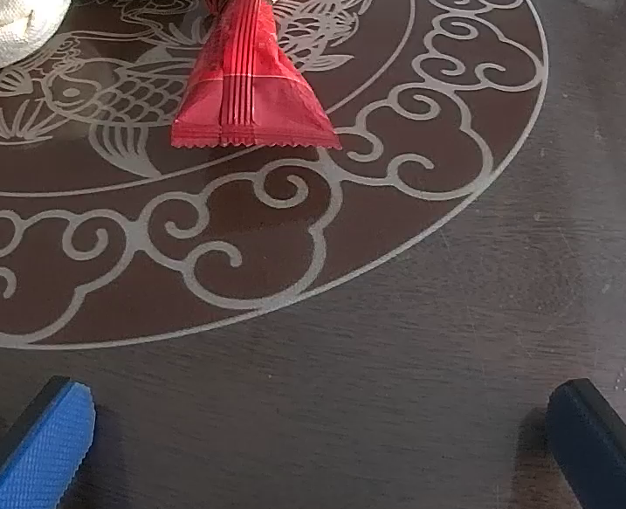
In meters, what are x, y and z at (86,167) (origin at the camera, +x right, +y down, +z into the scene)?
(-0.071, -0.027, 0.157)

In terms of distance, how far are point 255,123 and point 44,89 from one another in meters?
0.10

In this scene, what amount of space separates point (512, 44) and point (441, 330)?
0.13 meters

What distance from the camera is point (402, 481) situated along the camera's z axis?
0.11m

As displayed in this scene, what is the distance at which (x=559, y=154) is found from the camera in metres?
0.16

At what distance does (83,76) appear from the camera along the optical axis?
0.601 ft

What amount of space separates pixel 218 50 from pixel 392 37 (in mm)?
80

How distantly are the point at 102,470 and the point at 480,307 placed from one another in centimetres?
9.8

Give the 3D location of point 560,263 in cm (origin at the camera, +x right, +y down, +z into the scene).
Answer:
(6.7, 0.3, 13.6)

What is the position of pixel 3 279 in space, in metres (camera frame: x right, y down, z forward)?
(-0.088, 0.008, 0.135)

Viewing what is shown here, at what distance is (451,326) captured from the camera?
0.13m

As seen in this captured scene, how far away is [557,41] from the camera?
194 millimetres

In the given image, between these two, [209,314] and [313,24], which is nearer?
[209,314]

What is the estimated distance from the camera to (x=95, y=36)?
198 mm

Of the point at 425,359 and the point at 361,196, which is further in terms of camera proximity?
the point at 361,196

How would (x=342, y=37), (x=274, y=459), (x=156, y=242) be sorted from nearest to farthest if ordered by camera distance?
(x=274, y=459)
(x=156, y=242)
(x=342, y=37)

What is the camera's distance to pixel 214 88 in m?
0.14

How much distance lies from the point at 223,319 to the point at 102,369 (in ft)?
0.11

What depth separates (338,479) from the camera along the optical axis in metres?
0.11

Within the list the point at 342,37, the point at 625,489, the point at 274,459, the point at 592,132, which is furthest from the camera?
the point at 342,37

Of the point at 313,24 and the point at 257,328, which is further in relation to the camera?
the point at 313,24

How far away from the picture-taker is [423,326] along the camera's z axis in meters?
0.13

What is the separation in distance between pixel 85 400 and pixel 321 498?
0.06 metres
